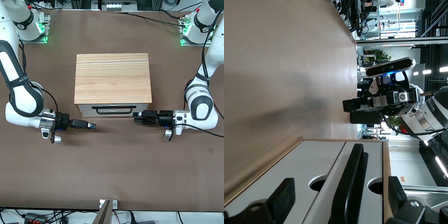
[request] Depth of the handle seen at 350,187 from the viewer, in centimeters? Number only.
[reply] 18.6
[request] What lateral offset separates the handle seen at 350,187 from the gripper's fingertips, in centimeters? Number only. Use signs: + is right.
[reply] 0.7
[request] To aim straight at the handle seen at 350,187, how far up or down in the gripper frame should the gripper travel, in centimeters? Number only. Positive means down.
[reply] 1.5
